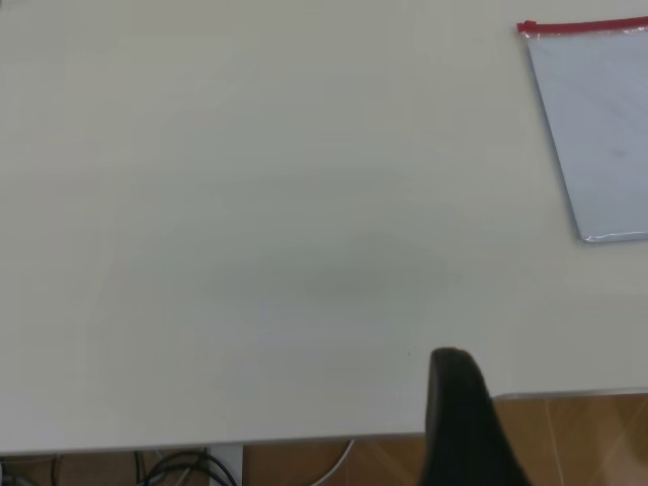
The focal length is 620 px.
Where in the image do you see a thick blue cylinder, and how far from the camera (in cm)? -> Not in frame
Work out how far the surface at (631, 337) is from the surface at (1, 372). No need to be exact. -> Roughly 47 centimeters
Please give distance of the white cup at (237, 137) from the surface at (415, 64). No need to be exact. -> Not in this picture
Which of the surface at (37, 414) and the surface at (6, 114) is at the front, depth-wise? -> The surface at (37, 414)
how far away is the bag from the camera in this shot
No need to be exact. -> Roughly 55 centimeters
